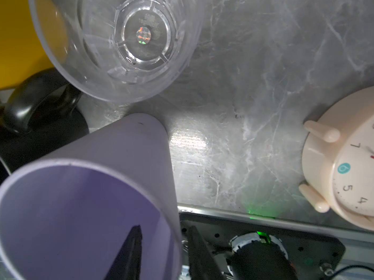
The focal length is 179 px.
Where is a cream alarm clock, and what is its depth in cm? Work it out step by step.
Pixel: (360, 166)
Edge pixels: (352, 93), (352, 223)
Span in pixels = 223 - 93 = 130 px
Physical span ~ 11.4 cm
Distance from the camera = focal length * physical span / span in pixels = 179 * 11.4 / 130 = 15.7 cm
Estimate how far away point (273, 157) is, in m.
0.194
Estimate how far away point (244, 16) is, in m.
0.156
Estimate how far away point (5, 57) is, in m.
0.108
